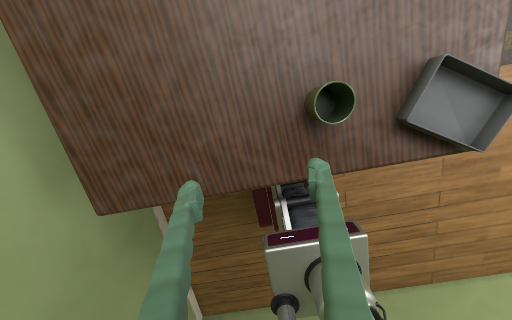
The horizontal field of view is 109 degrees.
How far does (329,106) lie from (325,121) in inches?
2.81

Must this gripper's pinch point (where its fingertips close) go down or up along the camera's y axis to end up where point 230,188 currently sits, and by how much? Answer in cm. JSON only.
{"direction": "down", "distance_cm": 5.9}

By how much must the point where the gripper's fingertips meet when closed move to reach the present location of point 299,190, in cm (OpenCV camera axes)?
(24.6, 15.2, 86.5)

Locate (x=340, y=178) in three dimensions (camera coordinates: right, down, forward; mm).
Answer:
(663, 145, 1449)

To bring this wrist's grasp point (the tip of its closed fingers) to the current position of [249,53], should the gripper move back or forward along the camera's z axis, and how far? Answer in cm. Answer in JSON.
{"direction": "forward", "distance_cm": 24.4}

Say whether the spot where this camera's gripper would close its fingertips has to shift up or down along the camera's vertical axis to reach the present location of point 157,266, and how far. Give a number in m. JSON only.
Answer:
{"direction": "down", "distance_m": 0.026}

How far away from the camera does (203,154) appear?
482mm

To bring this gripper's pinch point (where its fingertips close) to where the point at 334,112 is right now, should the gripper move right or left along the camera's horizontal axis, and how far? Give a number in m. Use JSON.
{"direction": "right", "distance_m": 0.187}

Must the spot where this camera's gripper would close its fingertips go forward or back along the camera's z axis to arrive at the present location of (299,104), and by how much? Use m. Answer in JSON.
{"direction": "forward", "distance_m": 0.275}

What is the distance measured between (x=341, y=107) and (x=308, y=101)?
3.02 inches

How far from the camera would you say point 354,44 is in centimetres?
41.2

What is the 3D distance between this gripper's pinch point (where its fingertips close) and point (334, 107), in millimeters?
363

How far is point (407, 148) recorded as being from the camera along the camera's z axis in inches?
18.88

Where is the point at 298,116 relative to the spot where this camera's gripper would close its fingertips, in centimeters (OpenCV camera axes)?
(10.7, -12.7, 28.3)

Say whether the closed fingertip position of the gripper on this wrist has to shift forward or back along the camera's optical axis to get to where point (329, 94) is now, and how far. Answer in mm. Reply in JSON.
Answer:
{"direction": "forward", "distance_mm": 263}

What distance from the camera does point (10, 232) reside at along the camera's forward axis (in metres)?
0.64

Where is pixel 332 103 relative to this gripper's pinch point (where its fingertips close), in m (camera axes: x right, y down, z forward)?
(0.185, -0.155, 0.269)

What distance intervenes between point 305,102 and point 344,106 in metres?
0.08

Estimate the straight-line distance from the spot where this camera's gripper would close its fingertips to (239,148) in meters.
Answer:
0.31

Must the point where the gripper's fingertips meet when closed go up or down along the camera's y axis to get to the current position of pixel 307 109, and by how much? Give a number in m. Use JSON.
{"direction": "up", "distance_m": 0.134}
